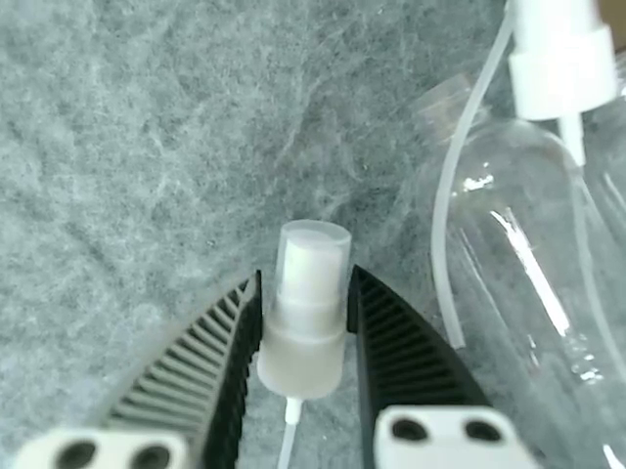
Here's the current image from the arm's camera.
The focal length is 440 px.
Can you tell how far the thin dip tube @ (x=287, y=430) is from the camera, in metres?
approximately 0.14 m

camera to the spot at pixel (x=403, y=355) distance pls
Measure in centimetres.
approximately 10 cm

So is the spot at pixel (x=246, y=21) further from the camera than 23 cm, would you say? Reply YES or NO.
NO

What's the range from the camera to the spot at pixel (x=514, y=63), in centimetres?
approximately 11 cm

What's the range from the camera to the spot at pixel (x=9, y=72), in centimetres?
approximately 13 cm

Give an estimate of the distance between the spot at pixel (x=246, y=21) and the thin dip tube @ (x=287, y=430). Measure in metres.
approximately 0.13 m

